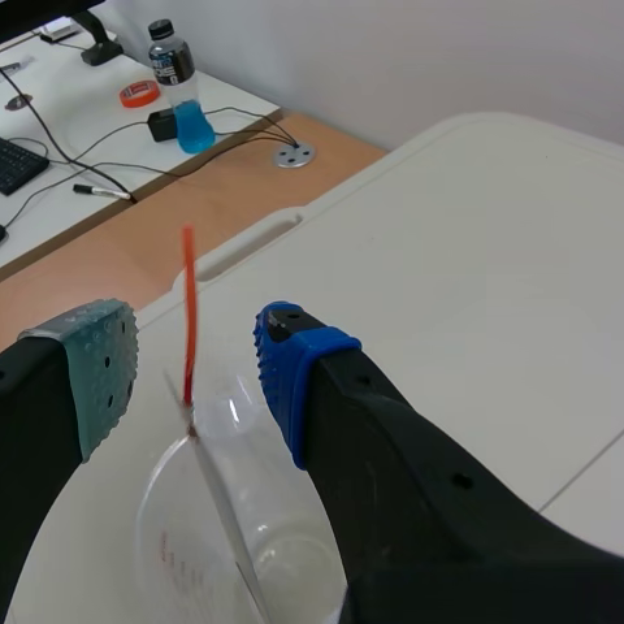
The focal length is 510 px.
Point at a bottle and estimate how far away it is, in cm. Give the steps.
Location: (172, 59)
Opposite edges: (164, 91), (195, 80)
Apparent size = √((195 − 164)² + (91 − 80)²) = 33 px
Actual size ≈ 5.7 cm
Depth = focal length × actual size ÷ apparent size = 510 × 5.7 ÷ 33 = 88.1 cm
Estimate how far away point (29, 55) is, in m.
1.571
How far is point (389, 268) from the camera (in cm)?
37.4
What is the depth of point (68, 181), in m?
0.988
